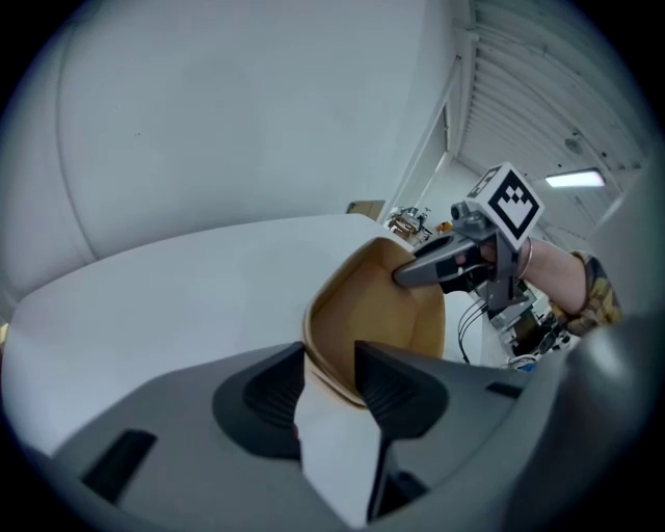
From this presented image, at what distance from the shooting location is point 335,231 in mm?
470

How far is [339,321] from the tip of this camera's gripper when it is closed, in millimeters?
16

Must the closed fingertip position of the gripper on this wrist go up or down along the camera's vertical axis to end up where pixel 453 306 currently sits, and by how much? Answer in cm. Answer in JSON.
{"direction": "down", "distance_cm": 7.2}

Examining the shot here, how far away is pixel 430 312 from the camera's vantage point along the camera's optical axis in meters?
0.148

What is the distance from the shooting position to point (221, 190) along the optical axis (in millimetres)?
338

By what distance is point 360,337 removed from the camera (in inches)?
4.90

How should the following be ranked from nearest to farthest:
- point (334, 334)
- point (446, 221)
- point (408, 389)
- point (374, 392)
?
point (408, 389) < point (374, 392) < point (334, 334) < point (446, 221)

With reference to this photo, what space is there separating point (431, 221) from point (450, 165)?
1.824 meters

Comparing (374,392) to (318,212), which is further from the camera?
(318,212)

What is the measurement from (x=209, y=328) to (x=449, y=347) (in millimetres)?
456

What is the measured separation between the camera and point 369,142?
2.174ft

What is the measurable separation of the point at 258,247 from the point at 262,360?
28.9cm

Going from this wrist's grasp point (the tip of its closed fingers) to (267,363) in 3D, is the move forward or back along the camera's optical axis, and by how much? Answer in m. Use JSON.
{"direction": "back", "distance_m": 0.048}

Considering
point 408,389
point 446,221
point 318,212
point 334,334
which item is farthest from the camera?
point 446,221

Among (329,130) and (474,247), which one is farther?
(329,130)

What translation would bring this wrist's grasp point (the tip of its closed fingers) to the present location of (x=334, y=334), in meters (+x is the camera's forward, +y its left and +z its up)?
(0.008, 0.006, -0.002)

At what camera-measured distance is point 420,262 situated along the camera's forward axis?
0.540 feet

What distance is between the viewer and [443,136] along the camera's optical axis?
2.310 m

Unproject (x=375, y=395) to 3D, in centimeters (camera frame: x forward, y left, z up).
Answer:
(7.3, -2.5, -7.5)

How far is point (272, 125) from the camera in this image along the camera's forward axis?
12.63 inches

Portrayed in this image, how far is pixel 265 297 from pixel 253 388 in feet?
0.677

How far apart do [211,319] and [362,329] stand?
0.667 ft

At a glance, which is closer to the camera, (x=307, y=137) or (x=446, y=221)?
(x=307, y=137)

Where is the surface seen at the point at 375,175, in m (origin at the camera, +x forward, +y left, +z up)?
(0.921, -0.289, 0.584)

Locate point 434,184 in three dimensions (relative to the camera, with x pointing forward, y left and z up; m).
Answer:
(3.883, -3.091, 2.393)

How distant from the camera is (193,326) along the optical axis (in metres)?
0.164

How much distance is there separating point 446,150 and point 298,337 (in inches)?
214.08
